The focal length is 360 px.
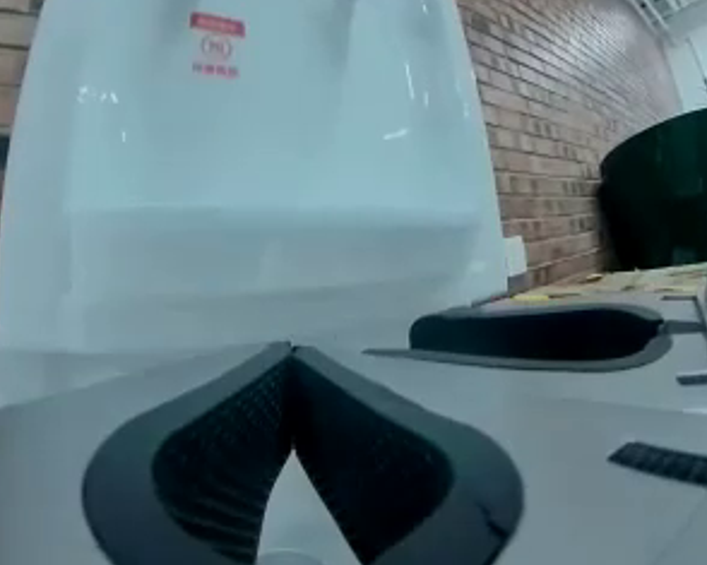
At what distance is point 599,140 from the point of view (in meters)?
1.143

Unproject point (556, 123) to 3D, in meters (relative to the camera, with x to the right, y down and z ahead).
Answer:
(0.609, -0.418, 0.936)

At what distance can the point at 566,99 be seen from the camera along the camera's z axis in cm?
99.6

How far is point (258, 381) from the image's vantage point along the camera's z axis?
0.094m

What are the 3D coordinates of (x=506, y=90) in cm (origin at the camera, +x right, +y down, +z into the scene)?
(39.7, -44.8, 79.1)

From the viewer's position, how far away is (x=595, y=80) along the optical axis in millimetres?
1193

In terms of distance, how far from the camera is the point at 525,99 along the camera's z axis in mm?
841

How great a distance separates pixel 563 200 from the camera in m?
0.926

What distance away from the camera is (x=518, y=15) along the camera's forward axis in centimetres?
87.5

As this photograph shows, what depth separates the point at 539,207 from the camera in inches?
33.32

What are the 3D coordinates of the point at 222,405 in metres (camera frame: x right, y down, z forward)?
(-0.027, 0.028, 0.079)

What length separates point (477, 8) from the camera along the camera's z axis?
2.460ft
